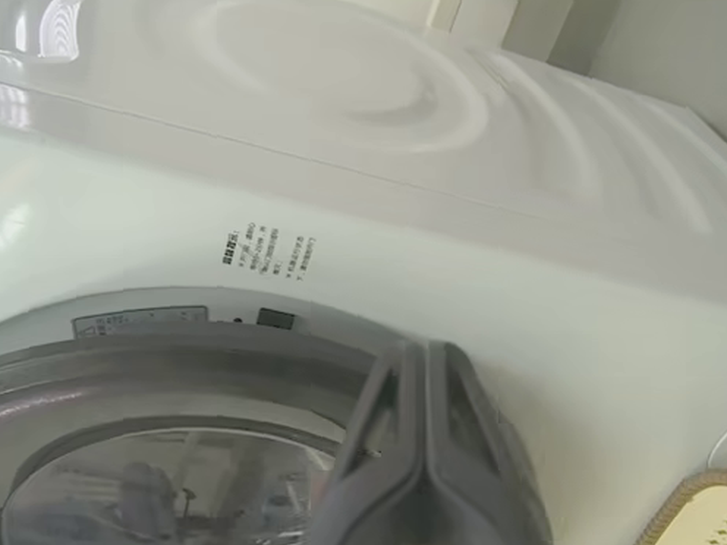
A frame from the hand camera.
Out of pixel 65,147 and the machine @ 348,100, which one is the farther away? The machine @ 348,100 sits farther back.
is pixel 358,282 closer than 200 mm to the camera no
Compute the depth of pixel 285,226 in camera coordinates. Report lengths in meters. It's about 0.396 m away.
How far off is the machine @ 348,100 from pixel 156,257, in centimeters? 21.0 cm or so.
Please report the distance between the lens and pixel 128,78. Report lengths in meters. Close to 0.453 m.
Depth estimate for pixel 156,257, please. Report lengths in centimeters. Estimated at 40.3 cm.
